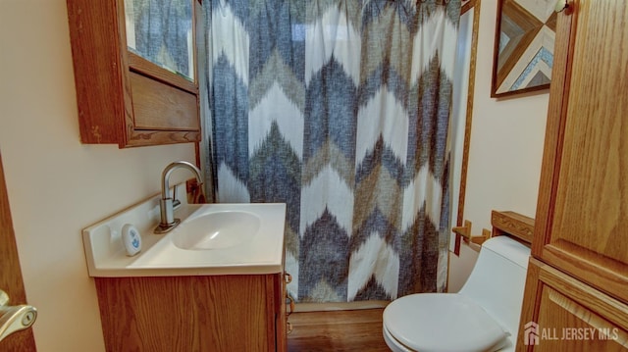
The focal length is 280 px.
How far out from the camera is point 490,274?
4.19ft

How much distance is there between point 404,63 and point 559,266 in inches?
52.5

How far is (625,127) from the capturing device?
50 centimetres

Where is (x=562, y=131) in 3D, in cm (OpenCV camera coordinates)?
(54, -10, 61)

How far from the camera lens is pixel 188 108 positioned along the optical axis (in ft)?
3.93

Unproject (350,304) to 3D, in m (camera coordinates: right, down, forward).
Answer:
(0.25, 0.88, 1.92)

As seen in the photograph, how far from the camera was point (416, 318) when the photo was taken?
1206 millimetres

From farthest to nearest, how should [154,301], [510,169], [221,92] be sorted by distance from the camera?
[221,92], [510,169], [154,301]

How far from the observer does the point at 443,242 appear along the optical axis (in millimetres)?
1820

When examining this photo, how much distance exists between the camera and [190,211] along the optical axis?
54.2 inches

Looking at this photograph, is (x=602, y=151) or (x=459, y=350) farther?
(x=459, y=350)

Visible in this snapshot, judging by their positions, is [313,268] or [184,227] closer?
[184,227]

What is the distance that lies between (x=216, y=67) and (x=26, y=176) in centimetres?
112

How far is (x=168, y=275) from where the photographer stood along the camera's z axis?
2.59 feet

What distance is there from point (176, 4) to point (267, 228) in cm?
97

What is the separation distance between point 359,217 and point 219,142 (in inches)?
37.9

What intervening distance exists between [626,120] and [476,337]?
93 centimetres

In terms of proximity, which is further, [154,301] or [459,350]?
[459,350]

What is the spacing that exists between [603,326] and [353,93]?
1384 millimetres

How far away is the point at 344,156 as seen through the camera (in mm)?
1688

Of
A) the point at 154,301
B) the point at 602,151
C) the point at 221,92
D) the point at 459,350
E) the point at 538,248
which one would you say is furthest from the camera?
the point at 221,92

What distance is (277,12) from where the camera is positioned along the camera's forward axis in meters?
1.55

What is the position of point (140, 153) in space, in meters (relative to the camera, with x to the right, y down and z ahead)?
(-0.67, -0.09, 1.08)
